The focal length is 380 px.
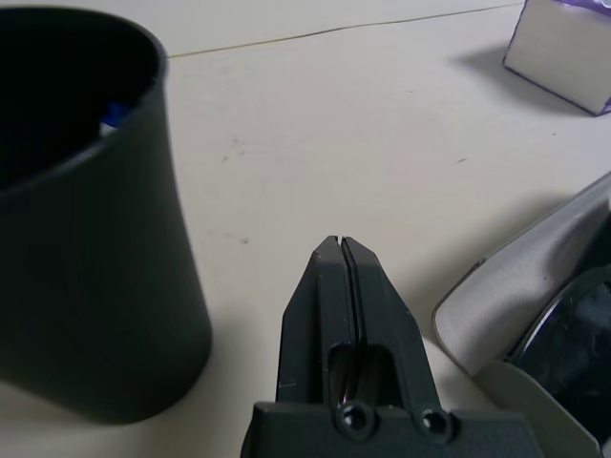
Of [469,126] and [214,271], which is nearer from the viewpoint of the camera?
[214,271]

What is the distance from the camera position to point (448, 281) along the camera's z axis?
0.612 feet

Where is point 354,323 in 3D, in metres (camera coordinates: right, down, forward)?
(0.011, 0.021, 0.084)

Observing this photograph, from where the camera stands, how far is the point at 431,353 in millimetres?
162

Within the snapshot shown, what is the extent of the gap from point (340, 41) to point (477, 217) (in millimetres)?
249

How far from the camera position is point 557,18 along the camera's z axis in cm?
27.7

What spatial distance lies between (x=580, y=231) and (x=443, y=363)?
11.4 cm

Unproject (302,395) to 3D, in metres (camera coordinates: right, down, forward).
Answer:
(-0.001, 0.031, 0.070)

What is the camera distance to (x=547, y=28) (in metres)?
0.286

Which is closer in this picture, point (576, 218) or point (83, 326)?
point (83, 326)

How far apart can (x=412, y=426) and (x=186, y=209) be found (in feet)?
0.617

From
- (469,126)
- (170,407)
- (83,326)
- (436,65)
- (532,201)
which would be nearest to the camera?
(83,326)

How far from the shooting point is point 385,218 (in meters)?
0.217

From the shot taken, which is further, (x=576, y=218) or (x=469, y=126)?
(x=469, y=126)

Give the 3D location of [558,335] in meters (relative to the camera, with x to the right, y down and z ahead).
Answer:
(0.101, 0.042, 0.149)

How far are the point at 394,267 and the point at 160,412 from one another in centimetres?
12.4

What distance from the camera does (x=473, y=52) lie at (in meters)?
0.366

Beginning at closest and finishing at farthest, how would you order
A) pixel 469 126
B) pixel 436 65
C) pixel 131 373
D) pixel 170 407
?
pixel 131 373 → pixel 170 407 → pixel 469 126 → pixel 436 65

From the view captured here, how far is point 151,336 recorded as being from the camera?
0.114m

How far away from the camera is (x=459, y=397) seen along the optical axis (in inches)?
5.91

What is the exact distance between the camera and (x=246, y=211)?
0.722 feet

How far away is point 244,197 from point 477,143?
0.168 metres

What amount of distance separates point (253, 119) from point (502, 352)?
0.220 metres
